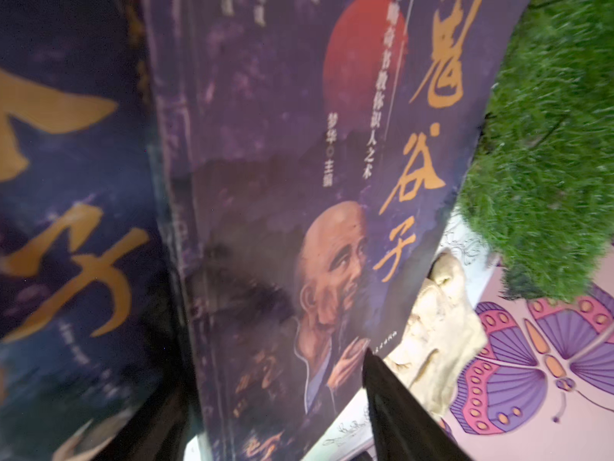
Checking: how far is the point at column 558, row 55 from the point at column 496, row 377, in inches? about 14.7 in
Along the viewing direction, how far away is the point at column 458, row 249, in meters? about 0.260 m
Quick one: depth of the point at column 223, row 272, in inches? about 2.6 in
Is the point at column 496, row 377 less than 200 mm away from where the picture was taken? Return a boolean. false
